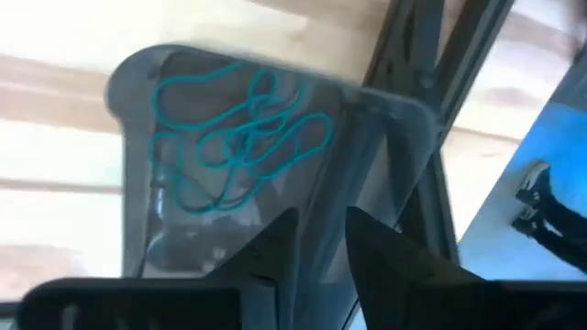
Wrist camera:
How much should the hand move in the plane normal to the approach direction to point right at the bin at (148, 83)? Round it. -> left 10 cm; up 4 cm
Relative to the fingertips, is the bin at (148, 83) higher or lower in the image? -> higher
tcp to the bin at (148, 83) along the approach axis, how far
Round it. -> 8 cm
